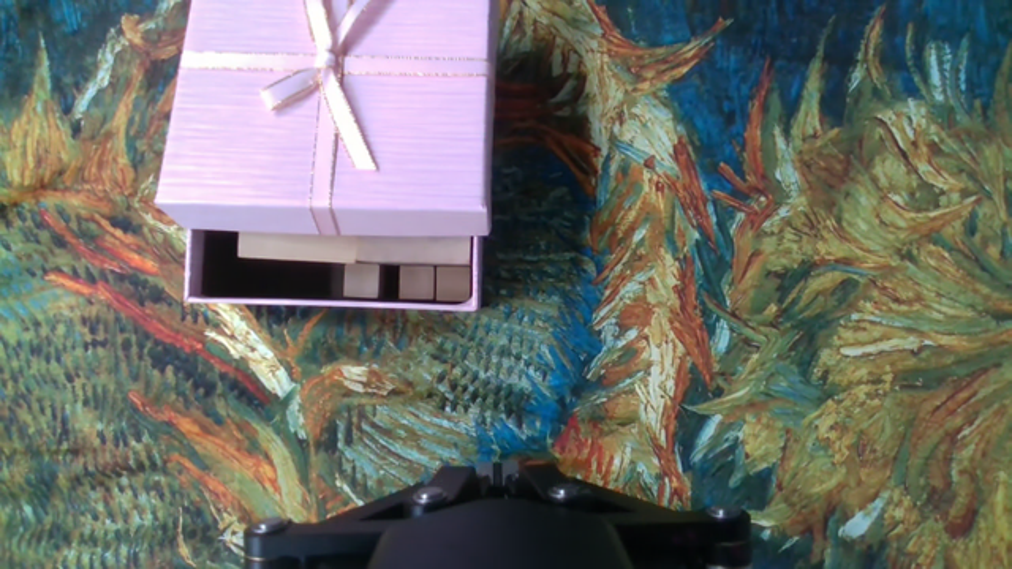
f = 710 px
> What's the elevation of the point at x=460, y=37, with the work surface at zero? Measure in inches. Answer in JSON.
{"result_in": 3.0}
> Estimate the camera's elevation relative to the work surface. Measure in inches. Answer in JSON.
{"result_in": 16.4}
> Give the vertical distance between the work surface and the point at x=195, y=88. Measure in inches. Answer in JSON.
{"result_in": 3.3}
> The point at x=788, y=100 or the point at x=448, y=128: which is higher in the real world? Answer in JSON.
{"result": "point at x=448, y=128"}
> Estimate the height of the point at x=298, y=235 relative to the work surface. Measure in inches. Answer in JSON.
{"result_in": 2.6}
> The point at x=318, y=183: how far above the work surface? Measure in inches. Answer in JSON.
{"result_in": 3.7}
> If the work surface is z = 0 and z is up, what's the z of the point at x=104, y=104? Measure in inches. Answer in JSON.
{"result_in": 0.0}
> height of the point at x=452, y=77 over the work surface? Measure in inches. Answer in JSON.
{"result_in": 3.2}
